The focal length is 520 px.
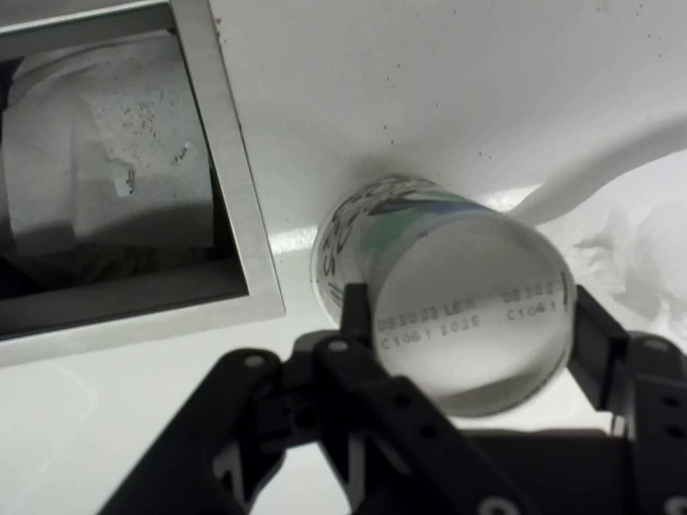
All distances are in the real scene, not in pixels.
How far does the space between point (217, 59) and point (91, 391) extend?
20.8cm

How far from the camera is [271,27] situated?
256mm

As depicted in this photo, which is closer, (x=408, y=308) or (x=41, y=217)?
(x=408, y=308)

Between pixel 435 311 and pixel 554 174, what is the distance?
171 mm

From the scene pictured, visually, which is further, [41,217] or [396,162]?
[41,217]

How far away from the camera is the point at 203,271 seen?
1.142 feet

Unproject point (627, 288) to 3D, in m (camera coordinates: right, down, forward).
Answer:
(0.142, 0.016, 0.256)

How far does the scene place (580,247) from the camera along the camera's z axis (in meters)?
0.27

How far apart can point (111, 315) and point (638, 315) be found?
0.28m

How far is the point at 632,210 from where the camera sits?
0.930ft

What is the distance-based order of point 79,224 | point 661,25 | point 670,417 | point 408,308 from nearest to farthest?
point 670,417 → point 408,308 → point 661,25 → point 79,224

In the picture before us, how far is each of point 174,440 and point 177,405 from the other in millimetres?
250

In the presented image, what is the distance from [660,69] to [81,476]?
1.348 feet

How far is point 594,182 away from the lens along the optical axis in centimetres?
28.3

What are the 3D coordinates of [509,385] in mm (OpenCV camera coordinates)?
(50, 38, 155)

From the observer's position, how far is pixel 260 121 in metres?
0.27

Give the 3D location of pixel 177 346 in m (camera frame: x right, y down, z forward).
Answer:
(-0.097, 0.052, 0.311)

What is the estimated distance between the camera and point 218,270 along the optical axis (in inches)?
13.50

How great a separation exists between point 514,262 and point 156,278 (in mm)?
273

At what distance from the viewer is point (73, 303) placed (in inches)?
13.27

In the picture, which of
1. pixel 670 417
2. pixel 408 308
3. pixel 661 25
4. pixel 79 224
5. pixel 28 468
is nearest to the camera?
pixel 670 417

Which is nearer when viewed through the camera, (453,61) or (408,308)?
(408,308)

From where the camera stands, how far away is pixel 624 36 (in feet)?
0.85
